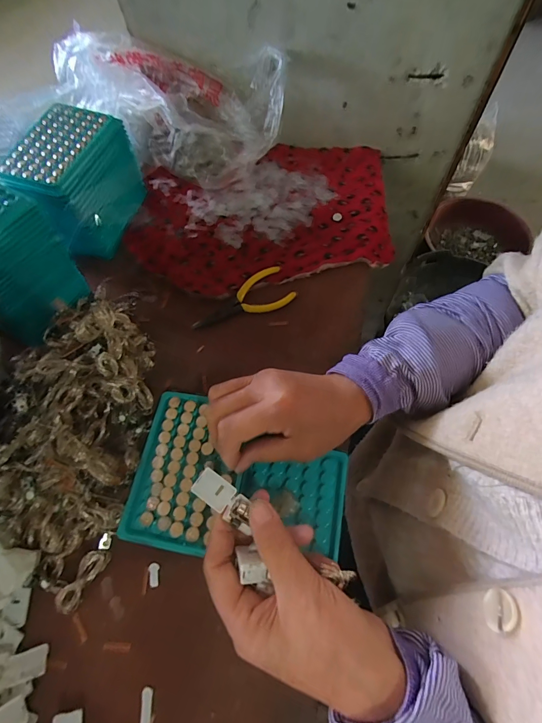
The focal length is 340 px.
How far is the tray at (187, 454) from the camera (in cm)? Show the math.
Edge pixels: (138, 463), (344, 511)
Physical span parallel to the image plane ≈ 19.4 cm
Apparent span = √((344 - 138)² + (511 - 463)²) = 212 px
Distance = focal length × physical span / apparent span = 340 × 19.4 / 212 = 31.1 cm
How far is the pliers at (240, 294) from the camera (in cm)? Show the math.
Edge pixels: (192, 327), (296, 293)
Physical span parallel to the image plane ≈ 12.6 cm
Apparent span = √((296 - 192)² + (327 - 293)²) = 109 px
Distance = focal length × physical span / apparent span = 340 × 12.6 / 109 = 39.3 cm
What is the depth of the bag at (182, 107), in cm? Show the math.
Edge pixels: (54, 72), (284, 97)
Physical span parallel to the image plane ≈ 31.0 cm
Apparent span = √((284 - 54)² + (97 - 72)²) = 231 px
Distance = focal length × physical span / apparent span = 340 × 31.0 / 231 = 45.6 cm
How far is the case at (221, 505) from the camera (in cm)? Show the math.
Edge pixels: (191, 487), (251, 535)
Physical span parallel to the image plane ≈ 5.4 cm
Apparent span = √((251 - 191)² + (535 - 487)²) = 77 px
Distance = focal length × physical span / apparent span = 340 × 5.4 / 77 = 23.8 cm
